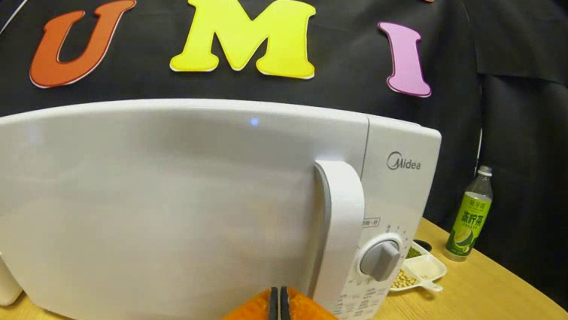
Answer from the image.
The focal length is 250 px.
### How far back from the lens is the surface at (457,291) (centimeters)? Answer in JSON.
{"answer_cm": 25.6}

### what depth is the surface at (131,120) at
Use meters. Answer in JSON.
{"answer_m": 0.112}

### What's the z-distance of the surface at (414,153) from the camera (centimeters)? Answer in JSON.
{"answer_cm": 15.4}

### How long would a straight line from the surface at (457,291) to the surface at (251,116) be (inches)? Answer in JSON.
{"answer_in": 16.4}

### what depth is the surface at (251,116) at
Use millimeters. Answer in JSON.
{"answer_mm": 127}

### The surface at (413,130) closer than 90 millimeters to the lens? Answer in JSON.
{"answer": false}

